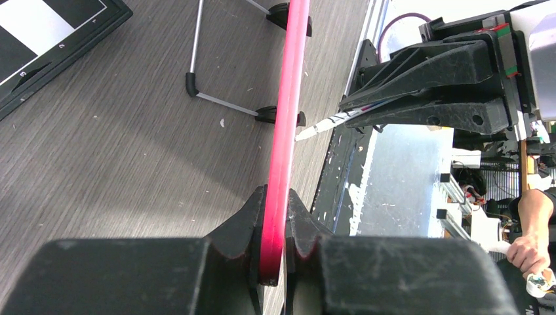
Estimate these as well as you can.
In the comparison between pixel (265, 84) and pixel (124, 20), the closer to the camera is pixel (124, 20).
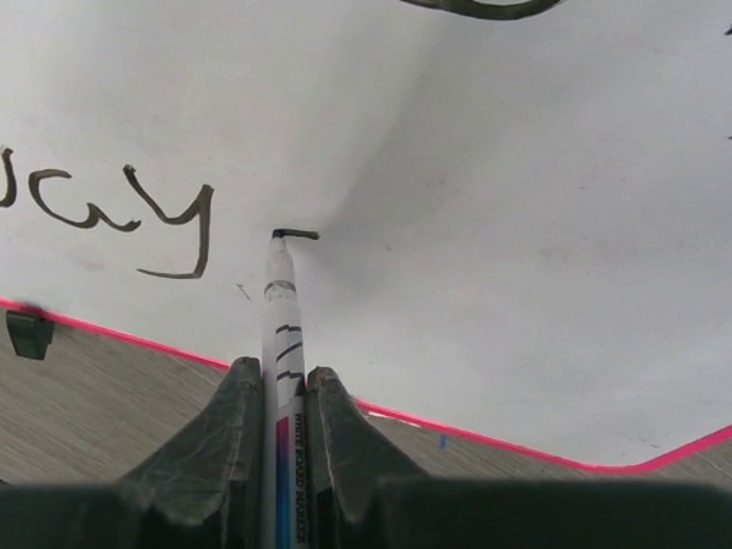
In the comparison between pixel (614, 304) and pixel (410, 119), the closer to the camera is pixel (410, 119).
